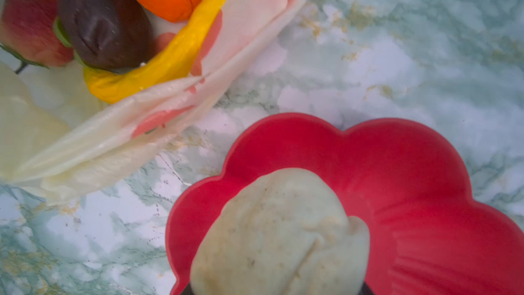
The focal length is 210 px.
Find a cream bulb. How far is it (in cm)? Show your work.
Location: (279, 251)
Opposite edges: (193, 259), (368, 259)
Apparent size = 368 - 193 = 175 px
True size: about 6.0 cm
Distance from the camera = focal length * true size / apparent size = 210 * 6.0 / 175 = 7.2 cm
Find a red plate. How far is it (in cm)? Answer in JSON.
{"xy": [442, 235], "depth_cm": 15.6}
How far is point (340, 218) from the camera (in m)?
0.07
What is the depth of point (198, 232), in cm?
17.1
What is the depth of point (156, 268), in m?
0.22
